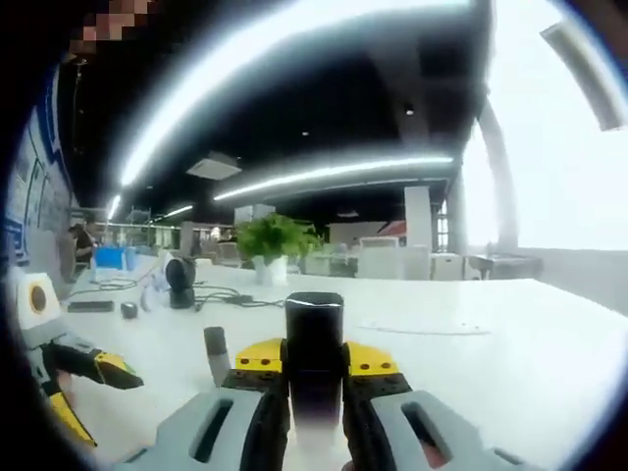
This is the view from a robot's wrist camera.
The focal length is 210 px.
Q: Measure the straight-line distance from the spot at pixel (278, 180) to the potted plant located at (269, 246).
A: 3.69m
Q: How far is the cap located at (214, 350) from me, looking through this camera?
A: 0.18m
Q: How far back from the lens is the spot at pixel (473, 161)?
A: 2.50m
